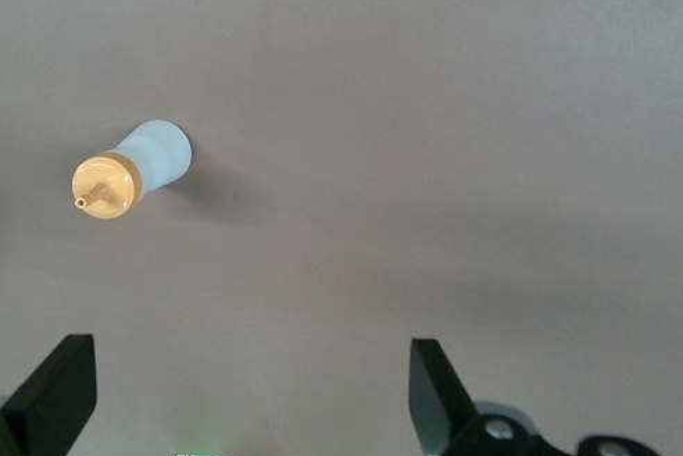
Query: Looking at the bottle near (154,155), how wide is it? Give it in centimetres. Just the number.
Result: 4.8
